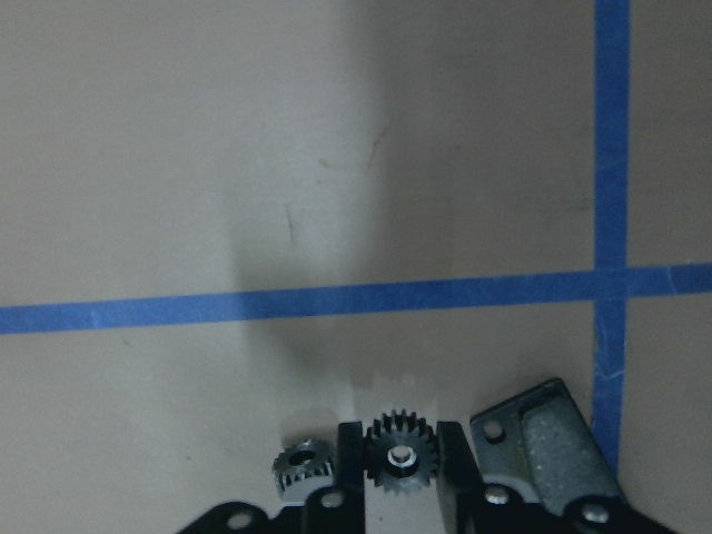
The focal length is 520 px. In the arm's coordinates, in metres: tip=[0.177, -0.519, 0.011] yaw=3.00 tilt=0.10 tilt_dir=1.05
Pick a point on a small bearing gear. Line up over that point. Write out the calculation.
Small bearing gear: at (402, 453)
Going straight down, the gripper lands at: (398, 454)
Error right in the picture ≈ 0.000 m
Error up in the picture ≈ 0.006 m
Picture right, in the arm's axes = (cos(yaw), sin(yaw)) = (cos(3.00), sin(3.00)) = (-0.990, 0.141)
Picture up, in the arm's axes = (-sin(yaw), cos(yaw)) = (-0.141, -0.990)
Move = error right × picture right + error up × picture up = 0.000 × (-0.990, 0.141) + 0.006 × (-0.141, -0.990) = (-0.001, -0.006) m
New position = tip + move = (0.177, -0.519) + (-0.001, -0.006) = (0.176, -0.525) m
Distance to move = √((-0.001)² + (-0.006)²) = 0.006 m
Lined up before moving (within 0.02 m)? 0.006 < 0.02, so yes
